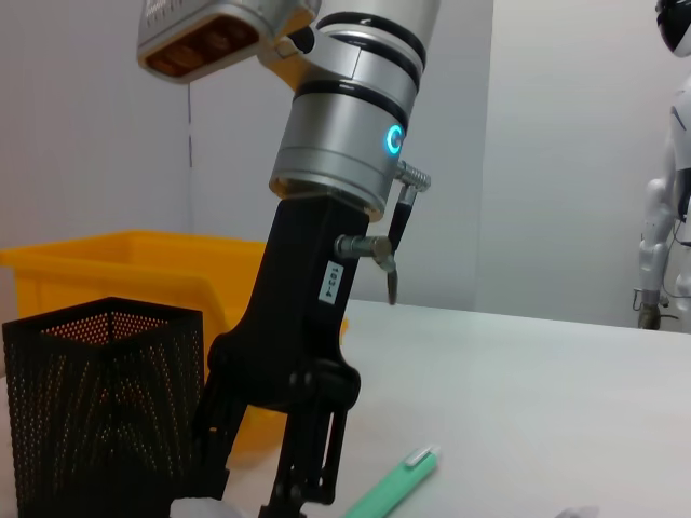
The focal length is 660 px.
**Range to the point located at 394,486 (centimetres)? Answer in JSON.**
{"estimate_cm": 38}

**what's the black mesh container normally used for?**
holding pens and stationery

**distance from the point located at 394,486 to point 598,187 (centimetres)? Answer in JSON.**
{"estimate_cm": 228}

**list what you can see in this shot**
A silver and black robot arm with a gripper, a black mesh holder, a yellow-orange plastic bin, a green pen-like item, a white table and part of another robot at the right edge.

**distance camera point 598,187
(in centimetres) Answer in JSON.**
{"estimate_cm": 242}

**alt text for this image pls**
A robot arm with a black gripper reaches down over a white tabletop beside a mesh holder and a yellow-orange bin.

